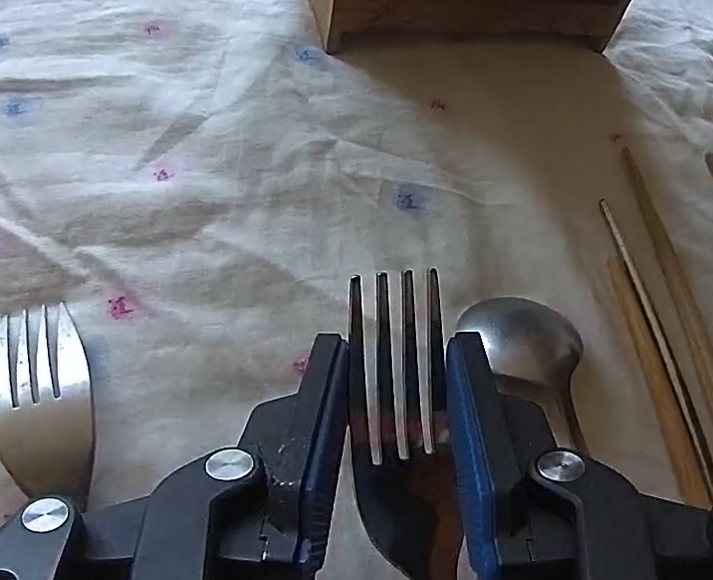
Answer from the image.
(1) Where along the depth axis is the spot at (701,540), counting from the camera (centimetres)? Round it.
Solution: 6 centimetres from the camera.
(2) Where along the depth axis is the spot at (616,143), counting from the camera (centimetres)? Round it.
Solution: 22 centimetres from the camera.
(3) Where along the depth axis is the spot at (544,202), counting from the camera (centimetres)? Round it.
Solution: 20 centimetres from the camera.
